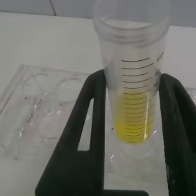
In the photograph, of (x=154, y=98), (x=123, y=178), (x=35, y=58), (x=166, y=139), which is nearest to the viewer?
(x=166, y=139)

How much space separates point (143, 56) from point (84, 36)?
0.919ft

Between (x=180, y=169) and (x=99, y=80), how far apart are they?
0.205ft

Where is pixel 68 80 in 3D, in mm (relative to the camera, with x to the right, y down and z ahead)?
(-40, -25, 322)

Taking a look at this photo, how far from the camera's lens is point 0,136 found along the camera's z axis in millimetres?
287

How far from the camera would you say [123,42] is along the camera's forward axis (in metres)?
0.101

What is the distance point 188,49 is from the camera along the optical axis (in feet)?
1.064

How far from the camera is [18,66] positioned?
1.157 ft

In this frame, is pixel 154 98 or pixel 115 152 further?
pixel 115 152

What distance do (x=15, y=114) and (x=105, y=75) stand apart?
21.1 centimetres

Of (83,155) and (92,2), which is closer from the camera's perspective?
(83,155)

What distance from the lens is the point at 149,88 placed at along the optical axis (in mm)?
122

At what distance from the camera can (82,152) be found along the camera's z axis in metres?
0.082

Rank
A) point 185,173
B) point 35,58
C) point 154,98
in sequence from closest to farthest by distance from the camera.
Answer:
point 185,173, point 154,98, point 35,58

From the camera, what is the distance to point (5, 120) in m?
0.299

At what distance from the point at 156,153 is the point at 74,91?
13.3cm

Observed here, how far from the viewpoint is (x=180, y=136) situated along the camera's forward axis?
85 mm

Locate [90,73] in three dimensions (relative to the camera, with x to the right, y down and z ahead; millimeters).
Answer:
(-10, -35, 323)

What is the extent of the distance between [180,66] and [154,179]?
0.161 metres

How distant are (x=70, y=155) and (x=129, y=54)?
0.173ft

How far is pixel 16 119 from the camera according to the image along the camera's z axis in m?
0.297

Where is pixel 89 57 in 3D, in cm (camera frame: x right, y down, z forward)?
(-1.2, -6.2, 34.3)

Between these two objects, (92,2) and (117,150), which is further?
(92,2)
